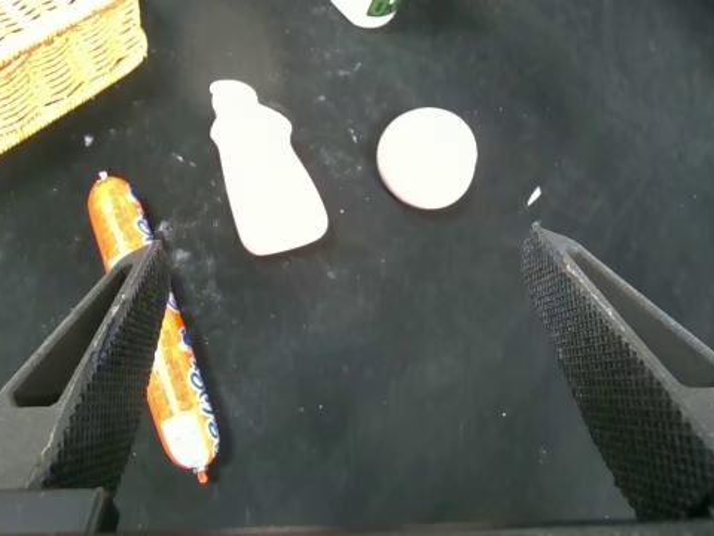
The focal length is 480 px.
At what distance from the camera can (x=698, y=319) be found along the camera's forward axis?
0.397 metres

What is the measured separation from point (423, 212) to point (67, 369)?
29.1cm

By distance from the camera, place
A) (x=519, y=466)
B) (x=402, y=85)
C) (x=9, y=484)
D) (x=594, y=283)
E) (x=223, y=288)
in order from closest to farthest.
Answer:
1. (x=9, y=484)
2. (x=594, y=283)
3. (x=223, y=288)
4. (x=519, y=466)
5. (x=402, y=85)

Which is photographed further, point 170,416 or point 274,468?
point 274,468

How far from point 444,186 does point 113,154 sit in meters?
0.214

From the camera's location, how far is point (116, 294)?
93 millimetres

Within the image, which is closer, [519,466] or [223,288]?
[223,288]

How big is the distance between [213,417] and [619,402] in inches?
8.47

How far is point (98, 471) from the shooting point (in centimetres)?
7.5

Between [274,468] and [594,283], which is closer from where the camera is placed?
[594,283]

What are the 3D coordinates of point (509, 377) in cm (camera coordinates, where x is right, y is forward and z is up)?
(9.8, 32.4, -7.1)

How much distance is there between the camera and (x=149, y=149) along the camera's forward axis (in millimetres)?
293

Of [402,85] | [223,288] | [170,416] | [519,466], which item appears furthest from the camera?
[402,85]

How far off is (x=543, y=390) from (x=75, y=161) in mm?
331

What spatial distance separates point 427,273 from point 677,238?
232 millimetres

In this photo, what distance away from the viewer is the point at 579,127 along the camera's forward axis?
0.426m

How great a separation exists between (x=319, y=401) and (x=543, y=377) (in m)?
0.155

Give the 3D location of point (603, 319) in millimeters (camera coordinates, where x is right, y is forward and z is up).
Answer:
(45, 94, -9)

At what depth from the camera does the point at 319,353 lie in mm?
287

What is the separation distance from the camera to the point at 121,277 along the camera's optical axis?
9.8cm

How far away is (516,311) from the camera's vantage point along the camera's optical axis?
13.48 inches

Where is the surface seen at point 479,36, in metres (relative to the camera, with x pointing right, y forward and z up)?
(0.105, 0.425, 0.199)

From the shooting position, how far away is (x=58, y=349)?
7.6 cm
